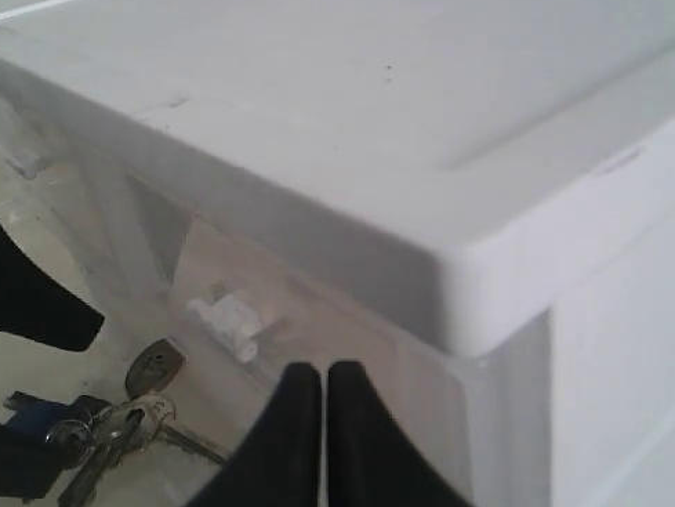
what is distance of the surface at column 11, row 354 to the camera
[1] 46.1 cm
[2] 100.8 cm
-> [1]
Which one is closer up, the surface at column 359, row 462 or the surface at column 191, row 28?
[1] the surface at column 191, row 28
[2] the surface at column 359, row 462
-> [2]
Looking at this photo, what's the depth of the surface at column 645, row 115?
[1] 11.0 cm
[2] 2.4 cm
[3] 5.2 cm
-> [1]
